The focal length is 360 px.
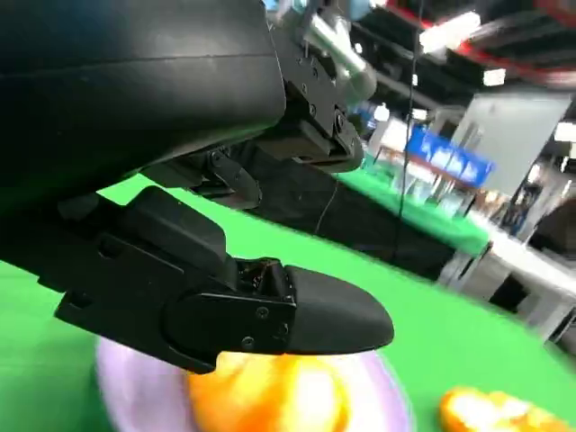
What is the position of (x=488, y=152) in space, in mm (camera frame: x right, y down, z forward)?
(720, -240, 1299)

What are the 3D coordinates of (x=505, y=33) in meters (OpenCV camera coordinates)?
(2.644, -2.296, 4.361)

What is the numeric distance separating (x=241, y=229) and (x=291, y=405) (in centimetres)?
30.1

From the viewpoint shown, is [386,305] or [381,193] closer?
[386,305]

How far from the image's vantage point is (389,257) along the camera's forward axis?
0.92 metres

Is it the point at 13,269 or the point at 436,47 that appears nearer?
the point at 13,269

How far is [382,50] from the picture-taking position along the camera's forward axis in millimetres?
5069

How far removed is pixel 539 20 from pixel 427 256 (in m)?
4.48

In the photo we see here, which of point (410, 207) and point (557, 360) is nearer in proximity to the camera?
point (557, 360)

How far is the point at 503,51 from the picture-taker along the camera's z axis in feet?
15.45

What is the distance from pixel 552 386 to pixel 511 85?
18.260ft

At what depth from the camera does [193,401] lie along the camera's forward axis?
0.550 feet

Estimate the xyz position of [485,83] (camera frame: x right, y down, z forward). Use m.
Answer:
(2.767, -1.935, 5.045)

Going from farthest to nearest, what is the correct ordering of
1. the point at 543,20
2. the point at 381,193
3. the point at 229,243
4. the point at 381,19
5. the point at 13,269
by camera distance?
the point at 381,19
the point at 543,20
the point at 381,193
the point at 229,243
the point at 13,269

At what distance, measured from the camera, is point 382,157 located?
1237 mm

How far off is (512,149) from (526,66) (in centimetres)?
460.3

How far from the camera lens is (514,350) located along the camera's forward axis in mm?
471

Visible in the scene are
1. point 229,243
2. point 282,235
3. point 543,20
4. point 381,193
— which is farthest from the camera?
point 543,20

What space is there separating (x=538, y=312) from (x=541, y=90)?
4.52 metres

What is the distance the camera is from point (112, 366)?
164 millimetres

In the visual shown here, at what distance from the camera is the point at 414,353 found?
348 millimetres

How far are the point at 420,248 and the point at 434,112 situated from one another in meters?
4.92

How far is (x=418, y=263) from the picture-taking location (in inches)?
36.49
